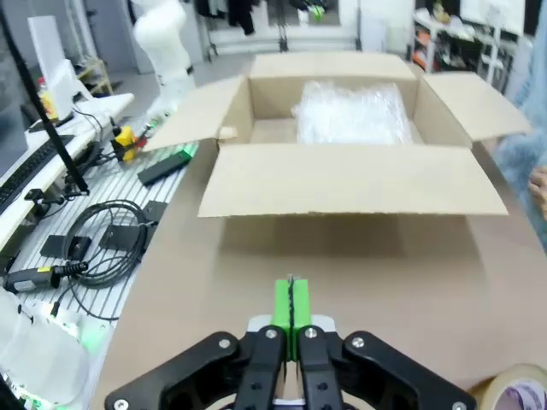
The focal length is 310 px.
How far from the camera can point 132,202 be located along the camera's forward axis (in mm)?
739

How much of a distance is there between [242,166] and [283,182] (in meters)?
0.06

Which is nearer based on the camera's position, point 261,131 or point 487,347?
point 487,347

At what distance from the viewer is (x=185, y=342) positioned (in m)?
0.31

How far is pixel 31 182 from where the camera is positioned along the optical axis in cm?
79.9

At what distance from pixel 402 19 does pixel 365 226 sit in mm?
3476

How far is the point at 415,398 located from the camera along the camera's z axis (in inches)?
2.65

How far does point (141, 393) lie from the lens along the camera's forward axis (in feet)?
0.23

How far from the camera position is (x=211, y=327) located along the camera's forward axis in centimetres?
32.4

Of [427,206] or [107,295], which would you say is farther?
[107,295]

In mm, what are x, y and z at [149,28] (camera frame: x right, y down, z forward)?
(-310, -496, 690)

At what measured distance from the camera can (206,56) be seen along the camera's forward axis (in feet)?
10.81

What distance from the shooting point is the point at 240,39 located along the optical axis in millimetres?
3227

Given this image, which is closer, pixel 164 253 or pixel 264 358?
pixel 264 358

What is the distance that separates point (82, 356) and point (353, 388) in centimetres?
50.6

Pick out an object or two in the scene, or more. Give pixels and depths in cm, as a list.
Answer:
- table (95, 240): 68.1 cm
- box (350, 179): 30.8 cm

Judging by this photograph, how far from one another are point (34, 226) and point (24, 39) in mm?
2589

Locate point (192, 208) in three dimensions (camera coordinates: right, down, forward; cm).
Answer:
(-11.3, -0.7, 47.3)
